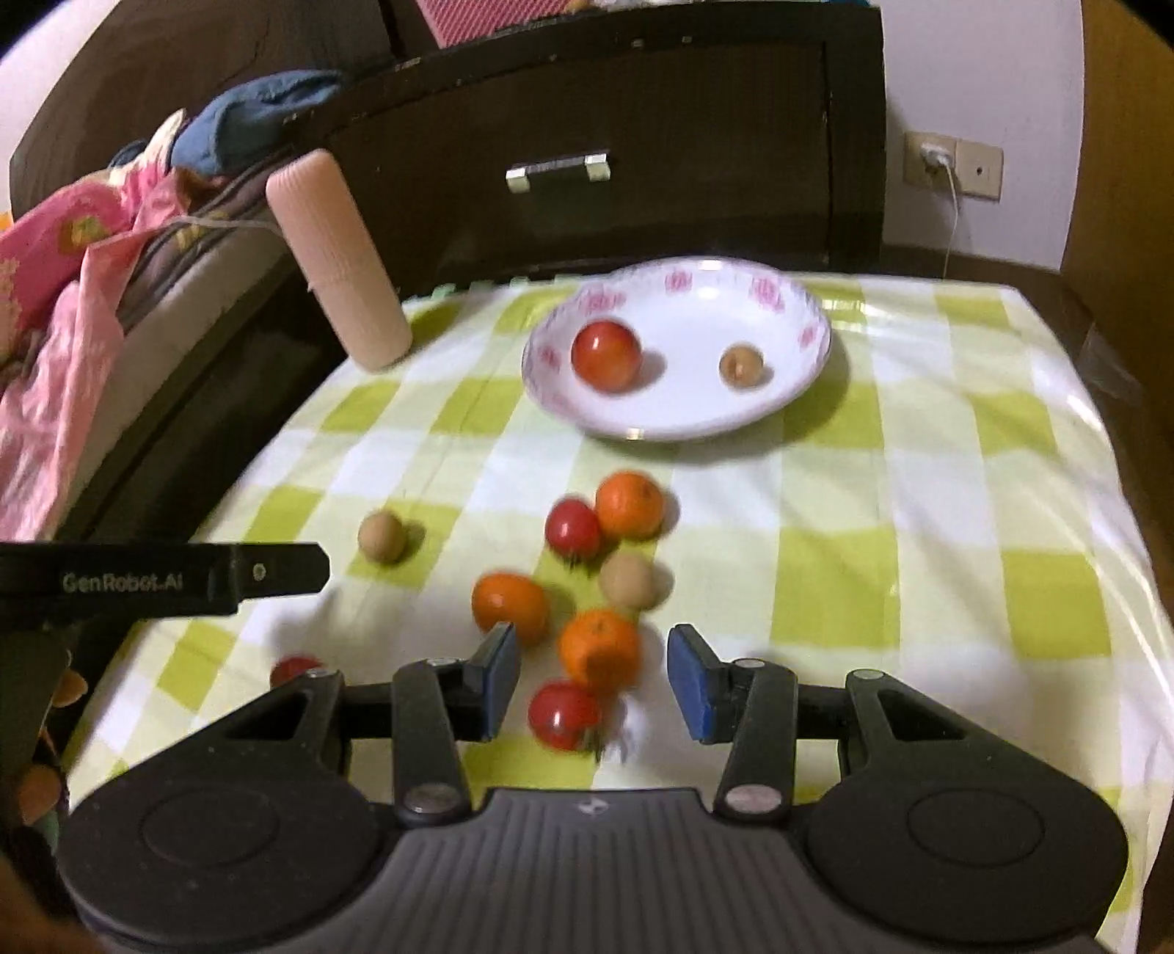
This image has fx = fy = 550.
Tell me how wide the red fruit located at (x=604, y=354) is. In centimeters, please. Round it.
4
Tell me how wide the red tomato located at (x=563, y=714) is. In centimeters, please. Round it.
3
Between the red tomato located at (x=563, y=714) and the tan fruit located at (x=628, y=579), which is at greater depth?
tan fruit
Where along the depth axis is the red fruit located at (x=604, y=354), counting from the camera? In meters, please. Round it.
0.30
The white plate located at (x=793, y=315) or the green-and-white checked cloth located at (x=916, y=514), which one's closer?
green-and-white checked cloth
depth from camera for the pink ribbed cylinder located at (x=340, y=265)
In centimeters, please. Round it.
35
